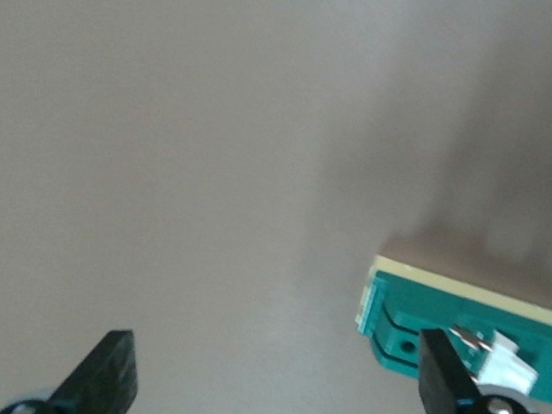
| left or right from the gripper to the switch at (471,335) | right |
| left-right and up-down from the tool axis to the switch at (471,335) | 0.10 metres right, 0.04 metres down |
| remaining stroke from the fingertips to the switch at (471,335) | 0.09 metres |
